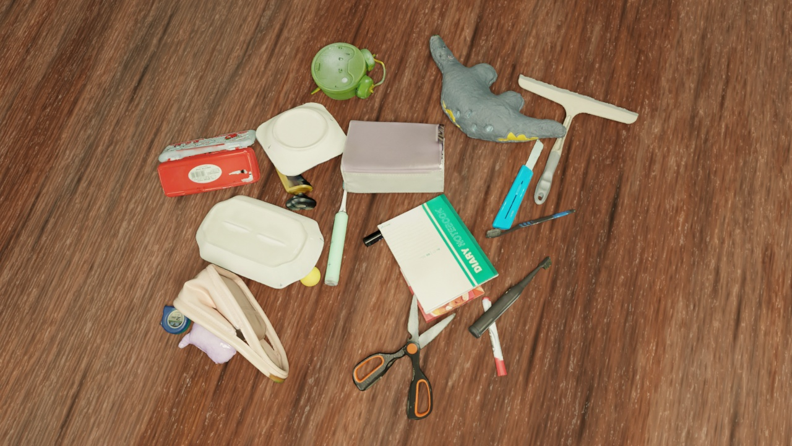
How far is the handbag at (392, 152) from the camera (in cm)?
112.8
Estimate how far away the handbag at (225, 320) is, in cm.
101.3
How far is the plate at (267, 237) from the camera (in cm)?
111.2
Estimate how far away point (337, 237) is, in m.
1.117
